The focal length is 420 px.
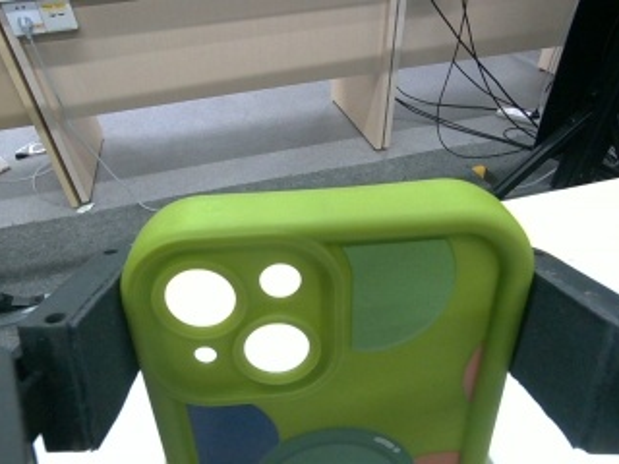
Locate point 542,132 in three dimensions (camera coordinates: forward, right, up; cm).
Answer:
(135.0, 72.2, 31.0)

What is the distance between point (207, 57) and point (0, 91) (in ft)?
2.08

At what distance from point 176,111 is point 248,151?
1.969 feet

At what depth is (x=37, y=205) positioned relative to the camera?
4.923 ft

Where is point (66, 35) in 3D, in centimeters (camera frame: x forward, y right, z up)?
(116.4, -70.6, 57.1)

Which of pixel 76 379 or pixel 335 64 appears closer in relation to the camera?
pixel 76 379

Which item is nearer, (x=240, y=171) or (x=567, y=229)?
(x=567, y=229)

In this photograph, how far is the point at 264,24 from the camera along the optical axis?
134.0cm

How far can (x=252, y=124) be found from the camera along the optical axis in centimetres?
199.0

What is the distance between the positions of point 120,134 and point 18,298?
1.05 metres

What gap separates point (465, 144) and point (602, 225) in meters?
1.49

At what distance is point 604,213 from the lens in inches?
15.18

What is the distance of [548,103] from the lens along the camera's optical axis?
128.9cm

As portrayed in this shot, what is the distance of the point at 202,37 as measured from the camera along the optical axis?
1301mm

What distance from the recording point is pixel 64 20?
112.9 cm

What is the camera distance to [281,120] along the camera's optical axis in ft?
6.62

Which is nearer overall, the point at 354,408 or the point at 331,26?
the point at 354,408

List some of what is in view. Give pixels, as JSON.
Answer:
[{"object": "green phone case", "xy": [327, 329]}]
